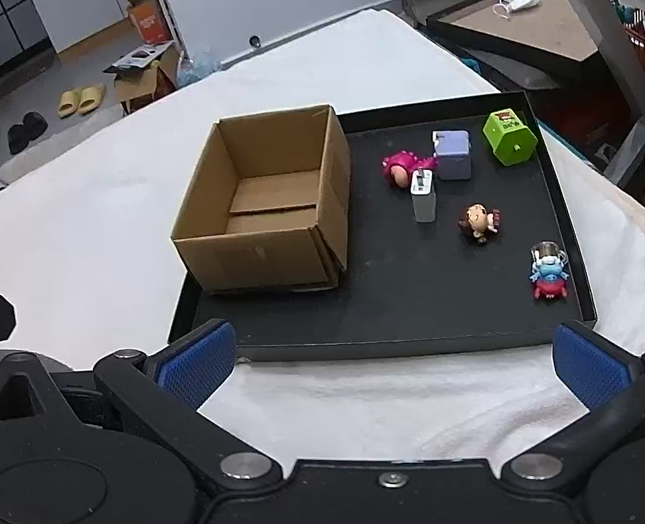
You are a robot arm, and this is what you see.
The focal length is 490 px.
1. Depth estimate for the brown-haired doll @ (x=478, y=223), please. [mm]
approximately 499 millimetres
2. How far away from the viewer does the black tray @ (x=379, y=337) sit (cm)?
approximately 47.8 centimetres
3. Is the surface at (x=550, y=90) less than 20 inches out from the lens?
no
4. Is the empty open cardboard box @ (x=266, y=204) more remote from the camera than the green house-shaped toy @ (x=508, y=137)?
yes
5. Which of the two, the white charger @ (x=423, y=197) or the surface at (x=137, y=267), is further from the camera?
the surface at (x=137, y=267)
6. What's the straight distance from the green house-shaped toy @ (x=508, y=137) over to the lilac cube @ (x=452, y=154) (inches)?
approximately 2.8 inches
